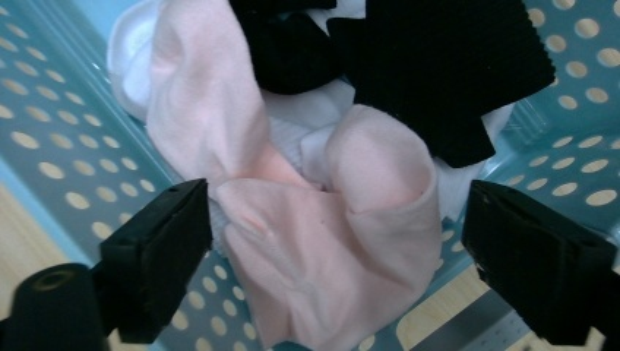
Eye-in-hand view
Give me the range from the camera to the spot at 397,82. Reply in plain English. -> 129mm, roughly.
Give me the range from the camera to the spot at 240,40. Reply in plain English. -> 126mm, roughly.
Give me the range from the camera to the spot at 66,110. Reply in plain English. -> 153mm, roughly.
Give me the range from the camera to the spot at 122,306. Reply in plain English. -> 66mm, roughly.
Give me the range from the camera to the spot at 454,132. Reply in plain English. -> 135mm, roughly.
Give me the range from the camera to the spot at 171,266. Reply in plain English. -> 75mm, roughly.
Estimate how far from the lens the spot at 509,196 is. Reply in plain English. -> 78mm from the camera.
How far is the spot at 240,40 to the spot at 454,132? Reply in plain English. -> Around 97mm, point to point.
